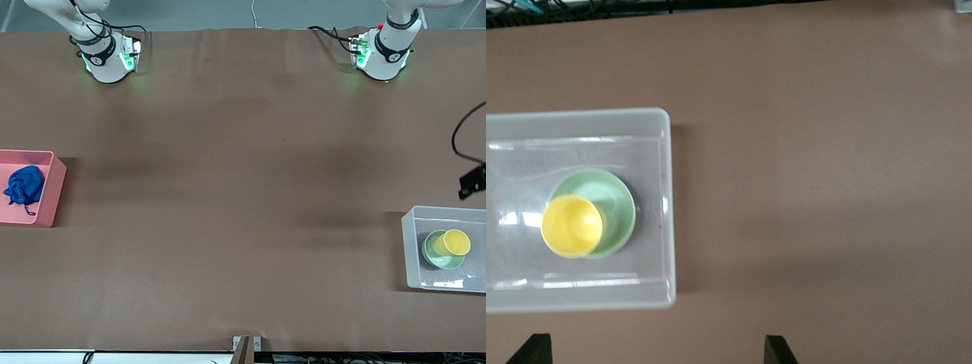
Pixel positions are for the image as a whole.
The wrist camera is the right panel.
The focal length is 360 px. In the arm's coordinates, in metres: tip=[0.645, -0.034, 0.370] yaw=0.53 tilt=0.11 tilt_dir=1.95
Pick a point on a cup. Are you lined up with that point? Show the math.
Cup: pixel (572, 225)
Going straight down, the gripper lands at: (669, 277)
Gap right in the picture ≈ -0.122 m
Gap up in the picture ≈ 0.066 m
Picture right, in the arm's axes = (cos(yaw), sin(yaw)) = (cos(0.53), sin(0.53)) = (0.863, 0.506)
Picture up, in the arm's axes = (-sin(yaw), cos(yaw)) = (-0.506, 0.863)
Move = gap right * picture right + gap up * picture up = -0.122 * (0.863, 0.506) + 0.066 * (-0.506, 0.863) = (-0.139, -0.005) m
New position = tip + move = (0.645, -0.034) + (-0.139, -0.005) = (0.506, -0.039) m
Distance to move = sqrt((-0.139)^2 + (-0.005)^2) = 0.139 m
Lined up (within 0.02 m)? 0.139 >= 0.02, so no
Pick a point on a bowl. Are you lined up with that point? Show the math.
Bowl: pixel (617, 204)
Going straight down, the gripper lands at: (669, 277)
Gap right in the picture ≈ -0.076 m
Gap up in the picture ≈ 0.098 m
Picture right, in the arm's axes = (cos(yaw), sin(yaw)) = (cos(0.53), sin(0.53)) = (0.863, 0.506)
Picture up, in the arm's axes = (-sin(yaw), cos(yaw)) = (-0.506, 0.863)
Move = gap right * picture right + gap up * picture up = -0.076 * (0.863, 0.506) + 0.098 * (-0.506, 0.863) = (-0.115, 0.046) m
New position = tip + move = (0.645, -0.034) + (-0.115, 0.046) = (0.530, 0.012) m
Distance to move = sqrt((-0.115)^2 + 0.046^2) = 0.124 m
Lined up (within 0.02 m)? 0.124 >= 0.02, so no
